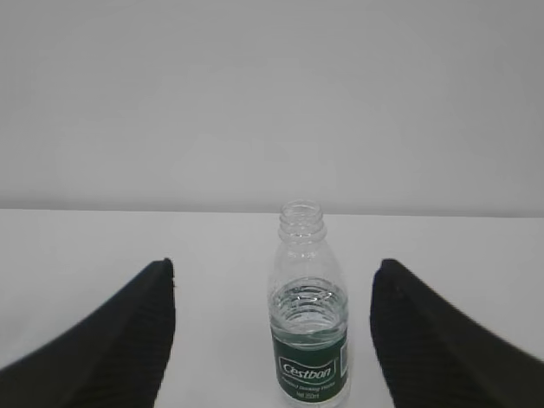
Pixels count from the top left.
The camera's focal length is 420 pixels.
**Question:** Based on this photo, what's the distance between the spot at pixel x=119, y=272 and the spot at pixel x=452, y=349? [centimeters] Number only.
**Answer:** 49.7

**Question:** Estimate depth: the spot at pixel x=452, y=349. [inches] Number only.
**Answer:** 3.0

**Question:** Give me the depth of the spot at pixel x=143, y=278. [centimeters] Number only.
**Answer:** 10.5

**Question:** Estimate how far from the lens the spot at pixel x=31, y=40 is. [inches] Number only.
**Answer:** 22.0

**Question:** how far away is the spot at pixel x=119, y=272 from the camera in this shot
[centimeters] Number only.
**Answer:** 51.9

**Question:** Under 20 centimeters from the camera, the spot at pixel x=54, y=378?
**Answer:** Yes

